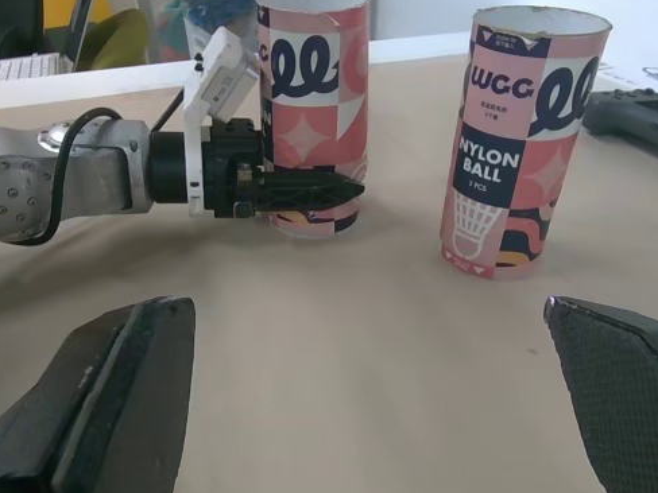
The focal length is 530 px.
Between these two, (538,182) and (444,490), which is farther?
(538,182)

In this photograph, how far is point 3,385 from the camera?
0.26m

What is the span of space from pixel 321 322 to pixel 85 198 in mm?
167

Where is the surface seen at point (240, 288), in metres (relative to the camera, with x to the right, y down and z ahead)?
(-0.055, 0.026, 0.325)

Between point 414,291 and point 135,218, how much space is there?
0.686 feet

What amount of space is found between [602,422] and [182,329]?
7.0 centimetres

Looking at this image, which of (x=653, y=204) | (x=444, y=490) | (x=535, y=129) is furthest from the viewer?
(x=653, y=204)

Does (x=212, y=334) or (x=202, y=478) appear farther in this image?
(x=212, y=334)

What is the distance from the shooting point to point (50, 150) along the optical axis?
0.32 m

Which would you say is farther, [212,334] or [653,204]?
[653,204]

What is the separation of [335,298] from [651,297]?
189mm

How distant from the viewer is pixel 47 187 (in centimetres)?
31.6

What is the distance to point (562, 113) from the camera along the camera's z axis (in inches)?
10.78

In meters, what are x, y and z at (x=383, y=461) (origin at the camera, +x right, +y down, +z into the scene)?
(0.023, 0.093, 0.228)

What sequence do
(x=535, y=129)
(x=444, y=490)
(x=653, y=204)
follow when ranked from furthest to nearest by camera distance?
(x=653, y=204) > (x=535, y=129) > (x=444, y=490)

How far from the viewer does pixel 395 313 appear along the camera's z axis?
30.7 centimetres

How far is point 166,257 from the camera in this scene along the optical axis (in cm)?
34.9

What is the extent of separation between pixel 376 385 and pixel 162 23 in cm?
110.6

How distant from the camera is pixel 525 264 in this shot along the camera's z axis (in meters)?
0.33

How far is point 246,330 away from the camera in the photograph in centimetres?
29.5

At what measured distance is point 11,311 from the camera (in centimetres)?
30.6

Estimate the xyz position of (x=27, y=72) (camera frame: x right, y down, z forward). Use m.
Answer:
(-0.499, -0.288, 0.874)

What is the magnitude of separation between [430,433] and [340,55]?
8.09 inches
